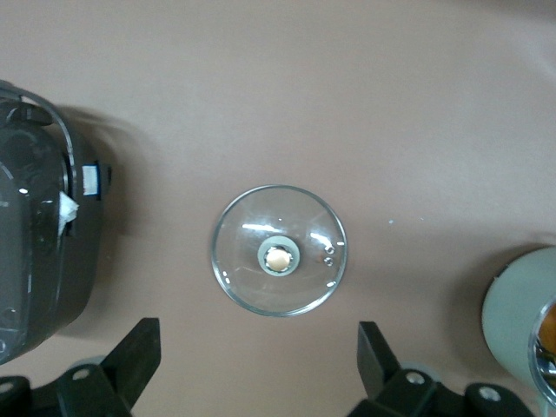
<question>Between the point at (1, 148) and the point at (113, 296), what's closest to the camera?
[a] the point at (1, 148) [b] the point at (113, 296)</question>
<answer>a</answer>
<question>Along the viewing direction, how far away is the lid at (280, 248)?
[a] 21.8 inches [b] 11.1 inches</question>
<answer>a</answer>
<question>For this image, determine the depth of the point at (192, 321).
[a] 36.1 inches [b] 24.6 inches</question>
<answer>b</answer>
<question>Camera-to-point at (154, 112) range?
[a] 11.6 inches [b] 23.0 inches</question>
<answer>b</answer>
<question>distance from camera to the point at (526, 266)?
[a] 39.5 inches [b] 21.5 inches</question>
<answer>b</answer>
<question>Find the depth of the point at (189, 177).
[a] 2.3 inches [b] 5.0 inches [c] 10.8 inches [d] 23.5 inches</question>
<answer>d</answer>
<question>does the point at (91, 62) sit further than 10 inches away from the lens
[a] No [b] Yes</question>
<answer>b</answer>
